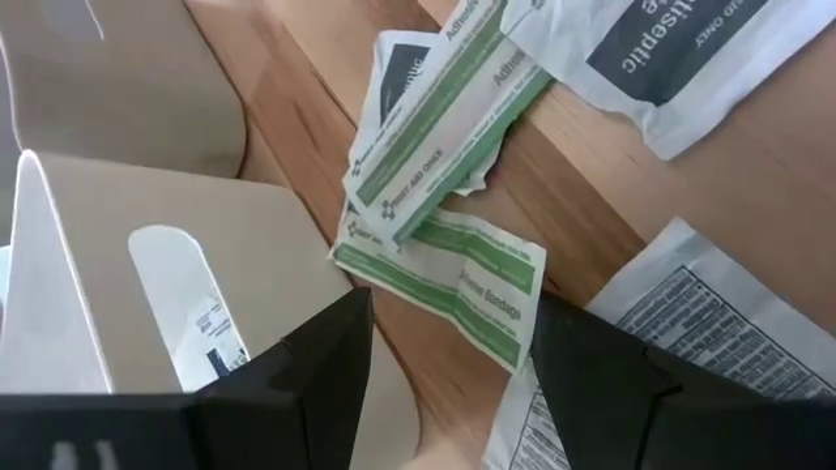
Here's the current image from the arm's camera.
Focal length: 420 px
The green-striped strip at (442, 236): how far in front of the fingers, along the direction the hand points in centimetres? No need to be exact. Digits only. 2
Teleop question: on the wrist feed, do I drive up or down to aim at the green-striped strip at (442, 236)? up
